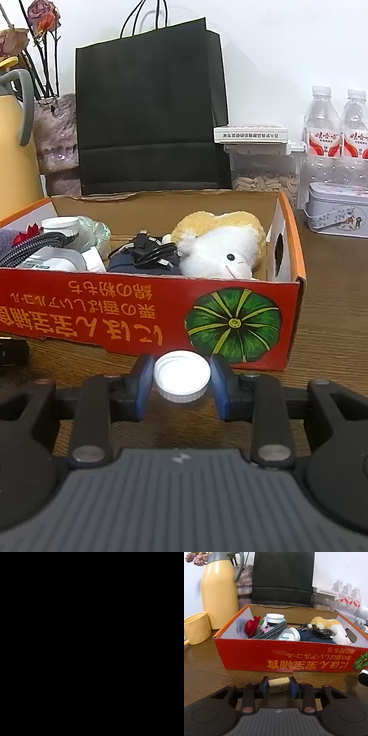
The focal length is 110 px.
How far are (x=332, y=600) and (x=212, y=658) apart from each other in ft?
1.557

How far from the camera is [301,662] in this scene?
165mm

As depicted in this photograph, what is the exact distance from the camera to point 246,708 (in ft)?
0.190

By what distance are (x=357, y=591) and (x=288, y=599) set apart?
16.13 inches

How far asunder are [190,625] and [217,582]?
6.08 inches

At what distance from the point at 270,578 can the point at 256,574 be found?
0.205 ft

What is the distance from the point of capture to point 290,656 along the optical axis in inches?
6.26

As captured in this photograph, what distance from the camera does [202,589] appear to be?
0.256 meters

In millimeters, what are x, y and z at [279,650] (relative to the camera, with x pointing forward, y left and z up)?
(153, -5, -9)

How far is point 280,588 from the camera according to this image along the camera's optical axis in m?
0.403

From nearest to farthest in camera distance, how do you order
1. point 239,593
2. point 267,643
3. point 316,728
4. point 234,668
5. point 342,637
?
point 316,728
point 267,643
point 234,668
point 342,637
point 239,593

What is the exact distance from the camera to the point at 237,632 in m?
0.230

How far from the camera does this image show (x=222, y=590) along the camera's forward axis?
0.279 m

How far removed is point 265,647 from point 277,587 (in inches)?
13.91

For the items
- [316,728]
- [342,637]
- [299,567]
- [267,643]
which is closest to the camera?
[316,728]

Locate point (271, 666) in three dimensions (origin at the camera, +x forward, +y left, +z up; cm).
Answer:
(17.4, 0.9, -3.8)

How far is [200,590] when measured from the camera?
508 millimetres

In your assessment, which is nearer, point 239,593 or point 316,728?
point 316,728

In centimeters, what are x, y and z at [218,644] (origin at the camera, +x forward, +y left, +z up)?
(15.0, 9.2, 0.1)

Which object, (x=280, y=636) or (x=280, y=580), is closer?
(x=280, y=636)

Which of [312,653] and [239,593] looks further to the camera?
[239,593]

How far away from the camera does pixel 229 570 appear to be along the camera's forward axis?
26.2 cm

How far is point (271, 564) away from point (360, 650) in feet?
1.433
